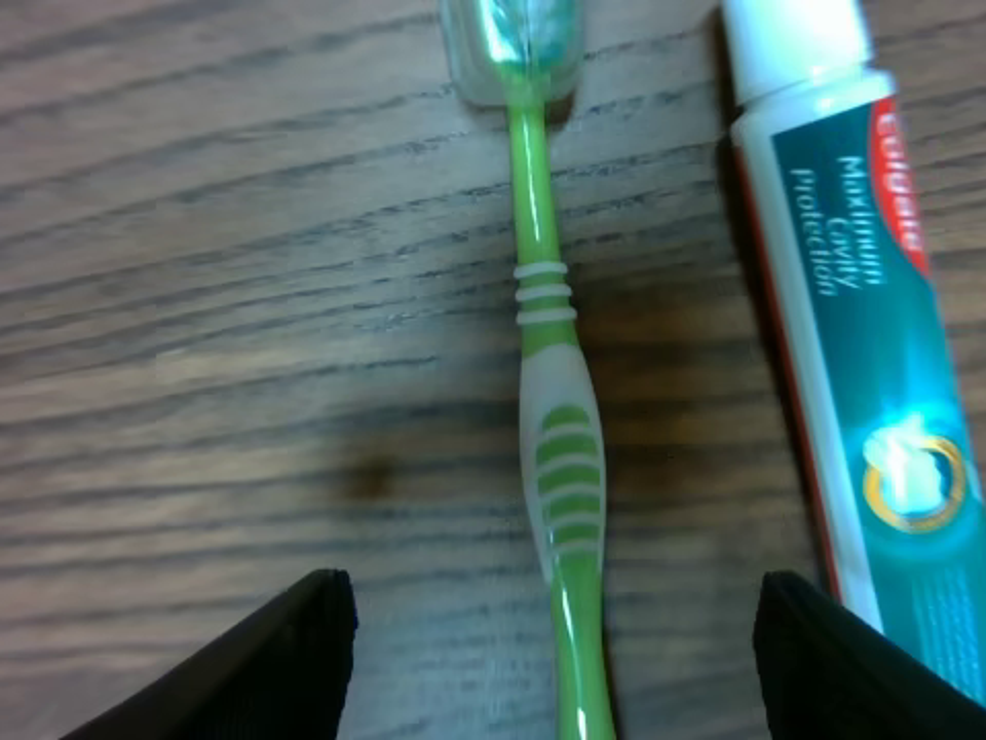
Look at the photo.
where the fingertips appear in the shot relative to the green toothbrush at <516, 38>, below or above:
below
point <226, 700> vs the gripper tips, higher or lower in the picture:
lower
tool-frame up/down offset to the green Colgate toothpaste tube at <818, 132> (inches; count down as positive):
-2.5
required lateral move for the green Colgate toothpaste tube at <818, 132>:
right
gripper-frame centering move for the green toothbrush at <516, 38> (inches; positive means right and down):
-0.1, -2.9
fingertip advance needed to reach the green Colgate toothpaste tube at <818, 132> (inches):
0.8
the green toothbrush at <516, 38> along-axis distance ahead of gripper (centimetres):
2.5
